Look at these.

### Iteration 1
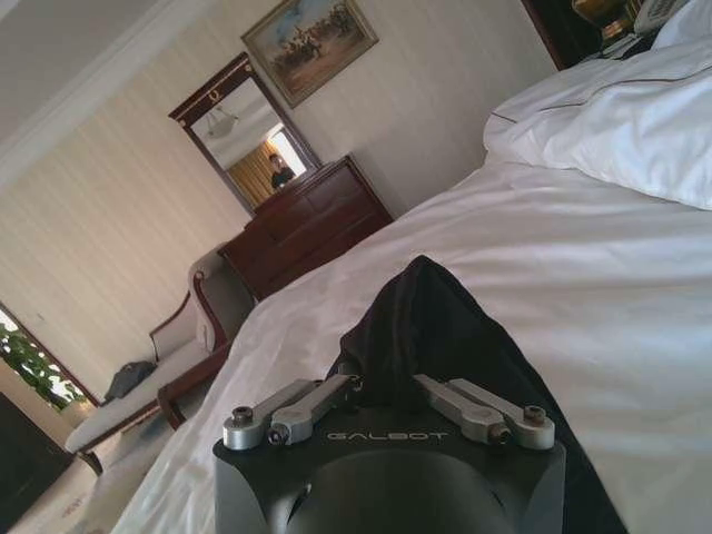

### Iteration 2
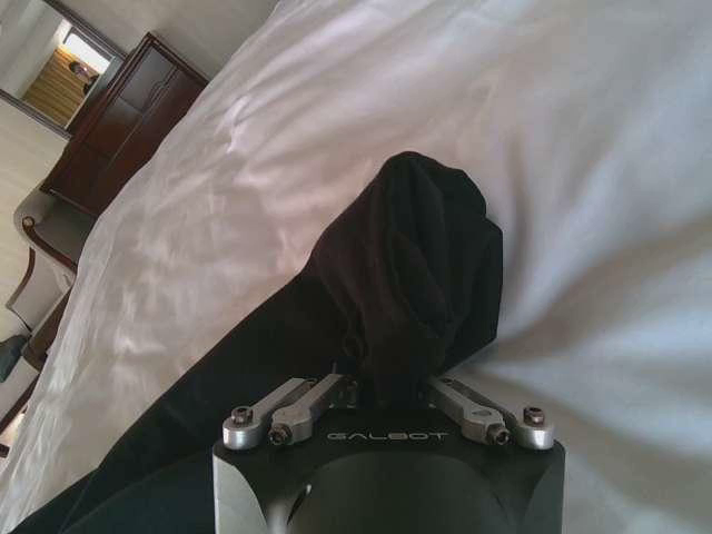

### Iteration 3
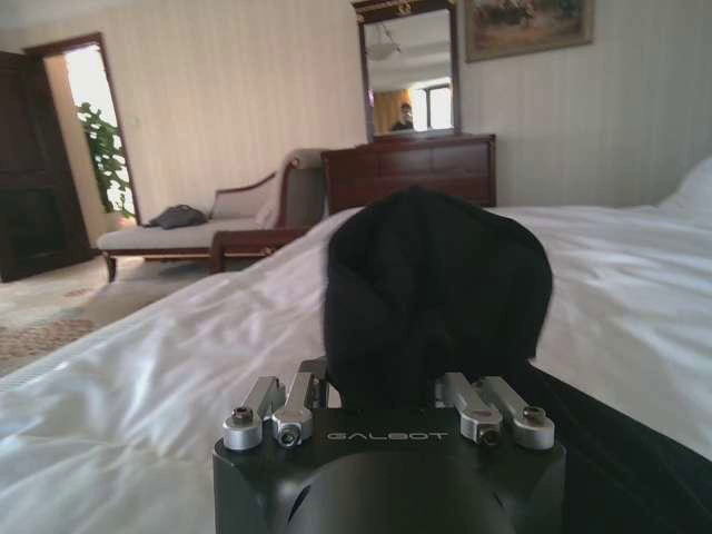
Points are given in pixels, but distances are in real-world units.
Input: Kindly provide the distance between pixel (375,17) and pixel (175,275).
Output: 252 cm
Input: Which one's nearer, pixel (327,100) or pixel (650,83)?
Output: pixel (650,83)
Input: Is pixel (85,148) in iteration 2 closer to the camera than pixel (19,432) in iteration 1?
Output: yes
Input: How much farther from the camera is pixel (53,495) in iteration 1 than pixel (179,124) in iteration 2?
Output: 257 cm
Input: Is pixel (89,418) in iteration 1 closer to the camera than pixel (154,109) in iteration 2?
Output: no
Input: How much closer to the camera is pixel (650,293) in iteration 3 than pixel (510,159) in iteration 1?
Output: 67 cm
